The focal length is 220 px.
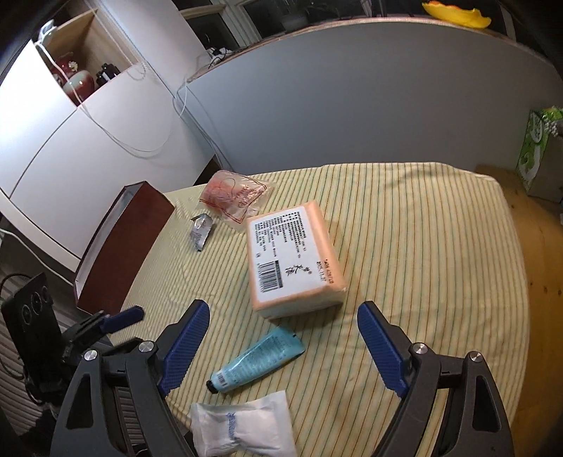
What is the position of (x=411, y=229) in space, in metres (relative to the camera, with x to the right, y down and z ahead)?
(0.139, -0.014, 0.201)

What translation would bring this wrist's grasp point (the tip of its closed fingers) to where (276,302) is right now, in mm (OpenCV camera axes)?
(-4, 13, 46)

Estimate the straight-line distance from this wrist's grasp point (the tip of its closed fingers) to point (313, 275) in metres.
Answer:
0.054

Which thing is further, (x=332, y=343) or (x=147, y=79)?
(x=147, y=79)

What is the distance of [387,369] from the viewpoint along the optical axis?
7.0 centimetres

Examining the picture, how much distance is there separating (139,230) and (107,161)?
0.296 meters

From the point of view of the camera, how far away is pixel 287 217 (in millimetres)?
217

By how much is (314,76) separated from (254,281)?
54.6cm

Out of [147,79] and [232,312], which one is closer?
[232,312]

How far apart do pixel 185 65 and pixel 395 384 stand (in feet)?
3.282

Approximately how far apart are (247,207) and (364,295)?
0.646ft

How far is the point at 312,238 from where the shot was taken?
0.641 feet

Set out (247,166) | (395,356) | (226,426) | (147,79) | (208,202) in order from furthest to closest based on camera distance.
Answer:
(247,166) → (147,79) → (208,202) → (226,426) → (395,356)

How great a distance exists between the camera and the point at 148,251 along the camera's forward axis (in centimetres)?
41.4

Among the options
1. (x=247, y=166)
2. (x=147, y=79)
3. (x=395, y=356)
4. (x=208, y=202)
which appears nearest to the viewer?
(x=395, y=356)

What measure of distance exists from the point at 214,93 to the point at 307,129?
33.5 centimetres

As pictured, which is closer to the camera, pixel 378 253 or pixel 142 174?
pixel 378 253

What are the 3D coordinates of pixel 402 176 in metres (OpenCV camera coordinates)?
(0.156, -0.083, 0.238)

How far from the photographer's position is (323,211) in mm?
260

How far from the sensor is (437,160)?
506mm

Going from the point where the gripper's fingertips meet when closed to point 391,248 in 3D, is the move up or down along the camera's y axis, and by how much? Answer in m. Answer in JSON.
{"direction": "up", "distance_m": 0.030}

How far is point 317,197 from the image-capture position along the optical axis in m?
0.275

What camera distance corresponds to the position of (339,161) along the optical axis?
0.676 meters

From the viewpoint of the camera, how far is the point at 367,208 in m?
0.238

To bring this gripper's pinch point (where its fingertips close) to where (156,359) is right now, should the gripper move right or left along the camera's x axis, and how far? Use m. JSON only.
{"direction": "left", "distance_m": 0.047}

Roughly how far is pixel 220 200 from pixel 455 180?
0.332 m

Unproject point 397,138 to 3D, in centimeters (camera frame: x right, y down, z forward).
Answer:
(34.0, -30.2, 51.7)
